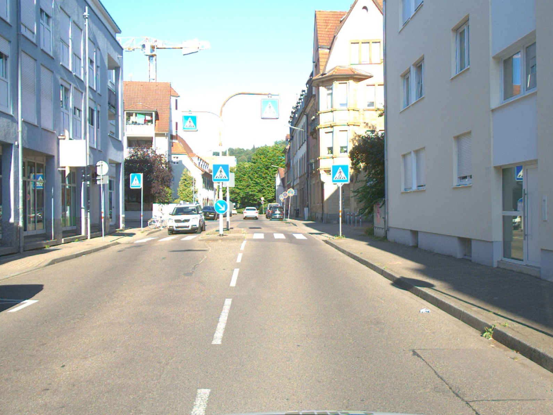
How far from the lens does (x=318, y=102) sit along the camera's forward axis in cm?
4419

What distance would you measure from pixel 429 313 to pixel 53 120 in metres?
18.6

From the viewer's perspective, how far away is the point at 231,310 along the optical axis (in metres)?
8.03

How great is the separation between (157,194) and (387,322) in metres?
54.3

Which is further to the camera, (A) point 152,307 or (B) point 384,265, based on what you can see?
(B) point 384,265

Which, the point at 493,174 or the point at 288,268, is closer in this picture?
the point at 493,174

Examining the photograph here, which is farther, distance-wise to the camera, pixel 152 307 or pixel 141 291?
pixel 141 291

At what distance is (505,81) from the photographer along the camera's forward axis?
40.5ft

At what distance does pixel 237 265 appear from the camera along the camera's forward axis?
1445 cm

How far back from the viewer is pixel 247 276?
480 inches

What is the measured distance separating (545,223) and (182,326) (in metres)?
7.04

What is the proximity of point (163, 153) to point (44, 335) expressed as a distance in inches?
2342

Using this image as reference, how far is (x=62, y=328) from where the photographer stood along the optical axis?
7.16m

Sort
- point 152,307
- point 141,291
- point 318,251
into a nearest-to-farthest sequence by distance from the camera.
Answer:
point 152,307 → point 141,291 → point 318,251

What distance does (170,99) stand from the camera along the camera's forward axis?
70.2 m

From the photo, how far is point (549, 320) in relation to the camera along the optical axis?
21.8 feet

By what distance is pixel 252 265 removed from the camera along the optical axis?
14.3 meters

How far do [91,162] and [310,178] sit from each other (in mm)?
30215

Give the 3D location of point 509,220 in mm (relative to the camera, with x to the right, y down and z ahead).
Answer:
(5273, 278, 12411)

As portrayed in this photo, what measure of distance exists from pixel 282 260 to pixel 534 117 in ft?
24.8

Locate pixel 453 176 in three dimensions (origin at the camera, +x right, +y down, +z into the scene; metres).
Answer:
(4.76, -0.78, 14.82)

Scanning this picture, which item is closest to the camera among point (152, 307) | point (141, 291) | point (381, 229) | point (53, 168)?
point (152, 307)

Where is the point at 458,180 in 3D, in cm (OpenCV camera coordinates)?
(489, -68, 1480)
